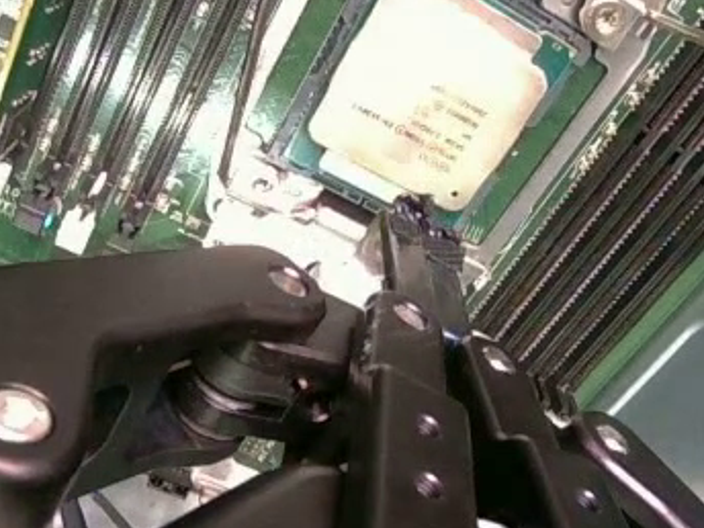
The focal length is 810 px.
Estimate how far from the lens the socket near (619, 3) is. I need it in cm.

17.2

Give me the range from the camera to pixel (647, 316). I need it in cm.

21.6

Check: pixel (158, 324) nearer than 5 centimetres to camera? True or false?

false

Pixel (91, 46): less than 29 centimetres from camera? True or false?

true

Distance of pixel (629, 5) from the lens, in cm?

17.3

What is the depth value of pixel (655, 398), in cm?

21.4

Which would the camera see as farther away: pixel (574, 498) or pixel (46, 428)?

pixel (574, 498)

